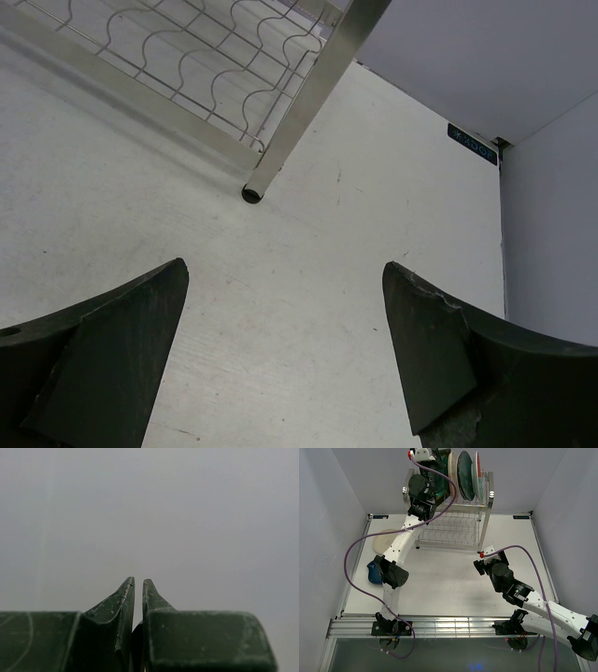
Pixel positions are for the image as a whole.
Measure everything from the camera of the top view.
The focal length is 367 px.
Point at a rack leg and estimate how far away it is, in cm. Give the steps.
Pixel: (308, 103)
Edge pixels: (300, 88), (323, 103)
Span in pixels = √((323 − 300)² + (103 − 88)²) = 27 px
True span ≈ 2.1 cm
Distance from the camera = focal length × true span ÷ span in pixels = 367 × 2.1 ÷ 27 = 28.5 cm
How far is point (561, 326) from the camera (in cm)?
45.6
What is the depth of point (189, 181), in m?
0.375
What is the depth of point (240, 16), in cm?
49.4
